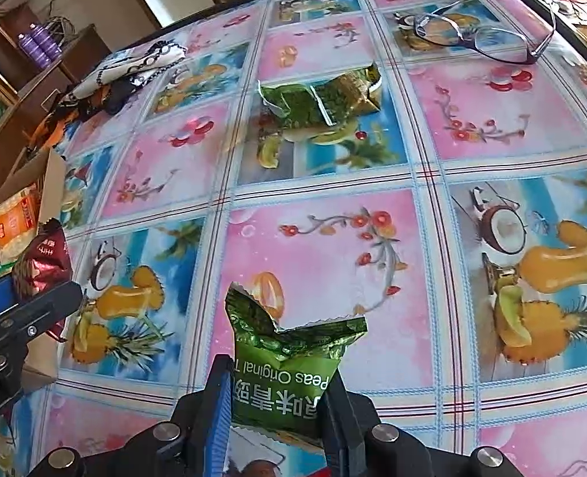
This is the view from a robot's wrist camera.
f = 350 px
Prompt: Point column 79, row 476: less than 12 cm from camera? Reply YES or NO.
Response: YES.

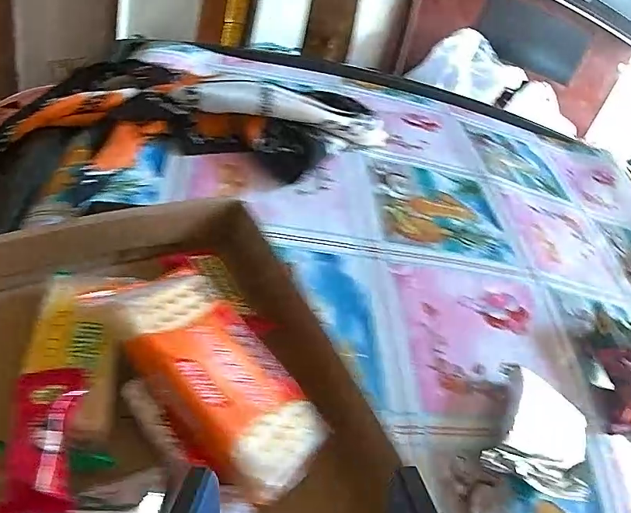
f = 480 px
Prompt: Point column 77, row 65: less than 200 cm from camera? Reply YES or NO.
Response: YES.

